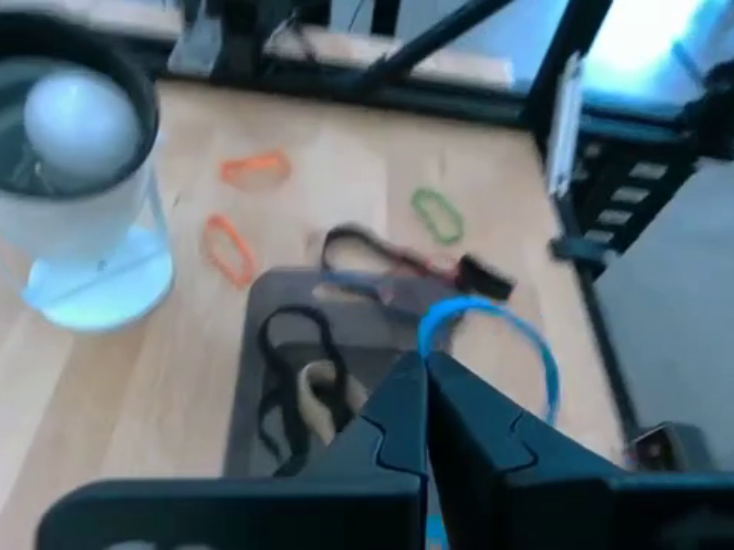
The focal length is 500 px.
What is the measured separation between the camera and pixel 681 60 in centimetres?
255.4

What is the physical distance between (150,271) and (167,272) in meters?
0.013

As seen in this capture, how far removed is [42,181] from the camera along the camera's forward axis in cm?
27.9

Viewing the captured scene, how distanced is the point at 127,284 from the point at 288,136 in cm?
24.9

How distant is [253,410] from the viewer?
347 millimetres

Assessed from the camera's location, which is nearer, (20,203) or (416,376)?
(416,376)

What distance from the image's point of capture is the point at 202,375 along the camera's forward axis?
361 mm

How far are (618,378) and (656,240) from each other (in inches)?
66.50

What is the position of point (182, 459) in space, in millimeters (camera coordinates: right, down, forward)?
(-120, 121, 322)

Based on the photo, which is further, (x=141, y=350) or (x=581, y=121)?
(x=581, y=121)

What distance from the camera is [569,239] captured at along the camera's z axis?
50.7 centimetres

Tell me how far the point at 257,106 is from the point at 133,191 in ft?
1.069

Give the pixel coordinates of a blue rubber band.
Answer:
(499, 344)

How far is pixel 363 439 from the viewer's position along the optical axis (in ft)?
0.220

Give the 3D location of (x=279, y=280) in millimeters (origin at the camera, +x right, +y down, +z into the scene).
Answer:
(-58, 4, 330)

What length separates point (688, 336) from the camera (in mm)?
1564

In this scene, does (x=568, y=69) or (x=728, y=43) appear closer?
(x=568, y=69)

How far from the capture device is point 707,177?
2.176 m
